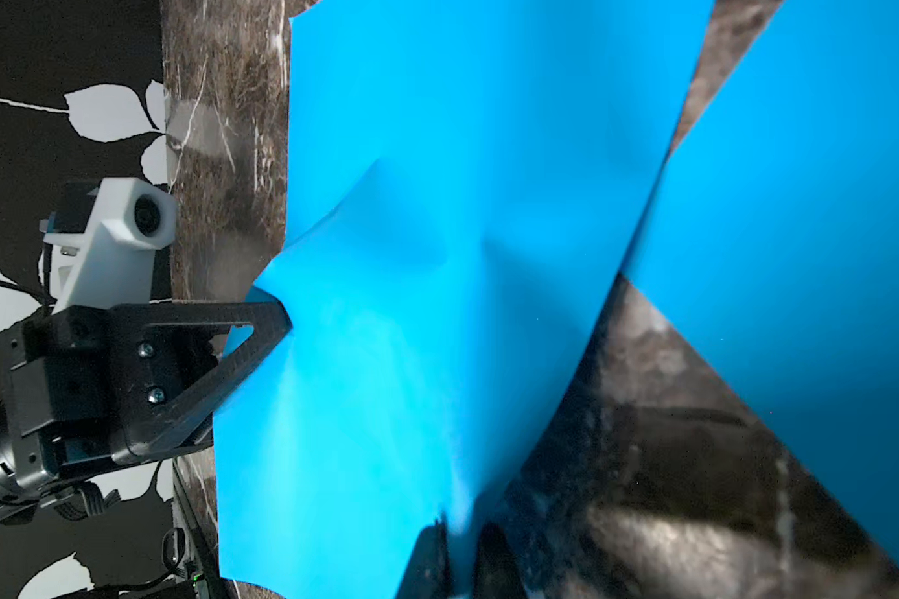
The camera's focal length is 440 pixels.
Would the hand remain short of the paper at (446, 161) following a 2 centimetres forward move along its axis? Yes.
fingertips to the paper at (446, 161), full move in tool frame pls 0.3 centimetres left, 6.4 centimetres up and 5.3 centimetres forward.
